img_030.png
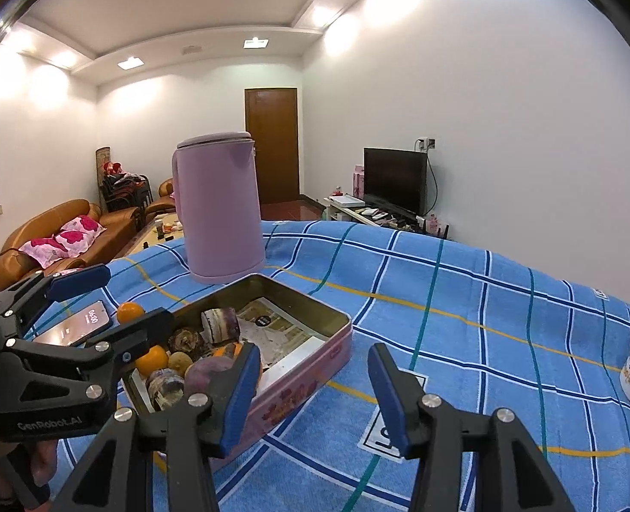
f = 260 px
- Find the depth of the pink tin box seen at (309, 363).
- 192mm
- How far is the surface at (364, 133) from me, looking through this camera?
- 2411mm
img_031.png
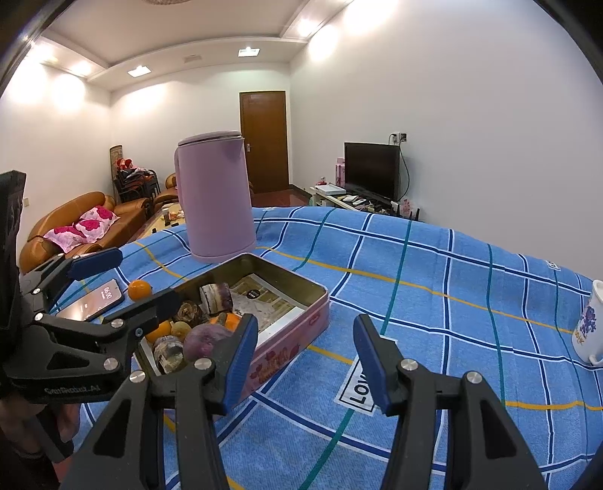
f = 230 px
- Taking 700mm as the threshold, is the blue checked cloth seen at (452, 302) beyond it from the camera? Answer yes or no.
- no
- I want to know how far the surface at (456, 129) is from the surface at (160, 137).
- 4400mm
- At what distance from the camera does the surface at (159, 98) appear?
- 2842mm
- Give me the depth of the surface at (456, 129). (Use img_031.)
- 1067mm
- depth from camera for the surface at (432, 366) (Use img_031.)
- 193mm
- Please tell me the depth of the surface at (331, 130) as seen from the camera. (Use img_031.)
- 2567mm
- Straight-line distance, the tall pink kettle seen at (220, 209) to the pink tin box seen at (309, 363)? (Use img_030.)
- 263mm
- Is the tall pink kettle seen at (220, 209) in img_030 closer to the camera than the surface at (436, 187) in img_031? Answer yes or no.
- yes
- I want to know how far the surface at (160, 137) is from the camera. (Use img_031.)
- 3185mm
